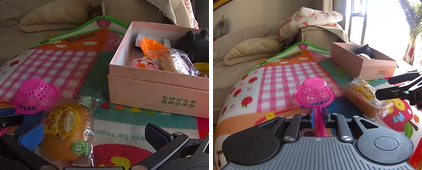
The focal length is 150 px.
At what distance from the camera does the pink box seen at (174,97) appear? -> approximately 19 centimetres
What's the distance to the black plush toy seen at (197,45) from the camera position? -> approximately 25 centimetres
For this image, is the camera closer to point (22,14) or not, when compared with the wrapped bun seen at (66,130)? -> no
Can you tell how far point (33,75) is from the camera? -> approximately 31 centimetres
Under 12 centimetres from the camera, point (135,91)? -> no
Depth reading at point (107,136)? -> approximately 19 centimetres
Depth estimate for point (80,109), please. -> approximately 19 centimetres
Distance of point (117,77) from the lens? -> approximately 20 centimetres
